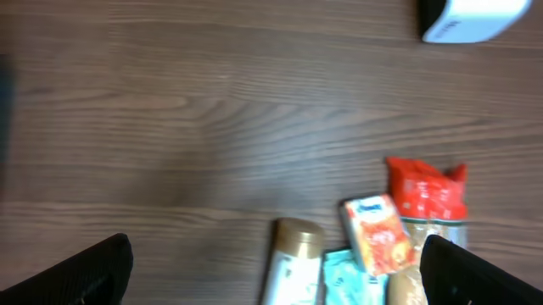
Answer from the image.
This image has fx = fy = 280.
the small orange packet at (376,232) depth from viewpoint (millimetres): 282
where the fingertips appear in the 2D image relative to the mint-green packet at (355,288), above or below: above
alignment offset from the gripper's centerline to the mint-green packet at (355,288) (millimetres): 87 to the right, then 181 down
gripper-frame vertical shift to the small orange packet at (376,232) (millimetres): 125 down
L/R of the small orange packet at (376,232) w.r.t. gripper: right
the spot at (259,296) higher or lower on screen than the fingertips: lower
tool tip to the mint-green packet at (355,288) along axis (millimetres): 125
